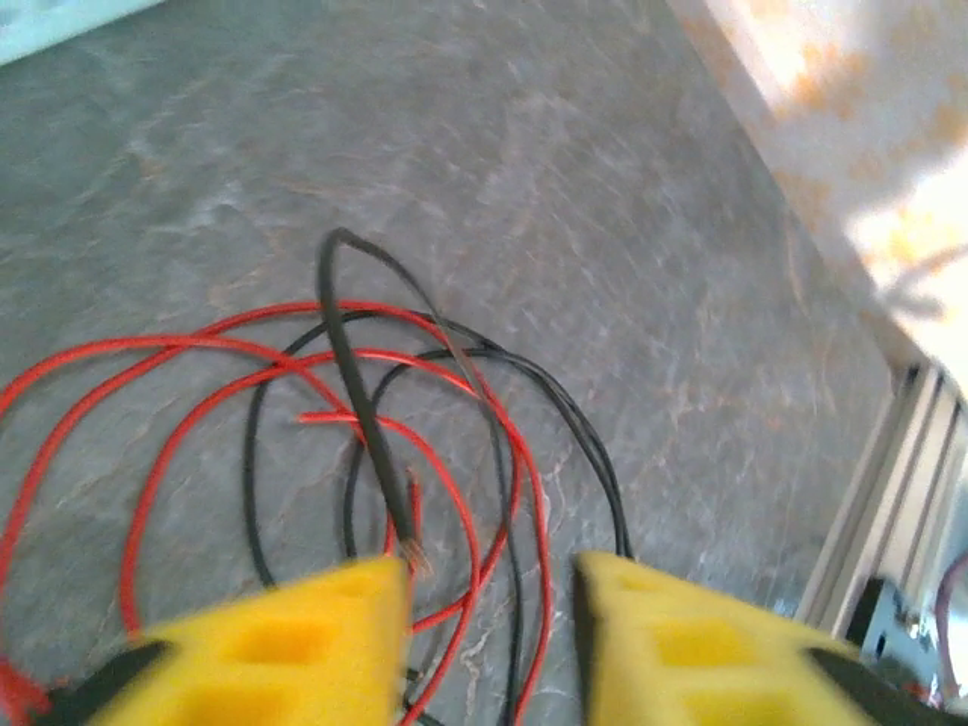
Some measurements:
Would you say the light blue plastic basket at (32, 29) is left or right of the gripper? left
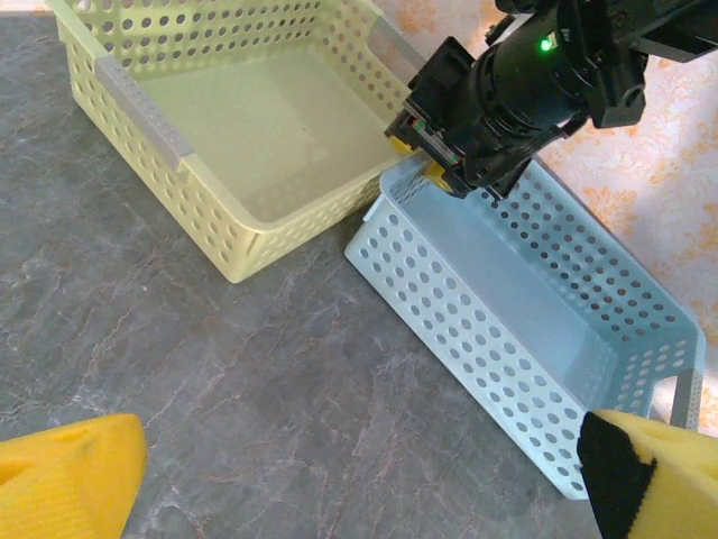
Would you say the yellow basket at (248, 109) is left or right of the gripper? left
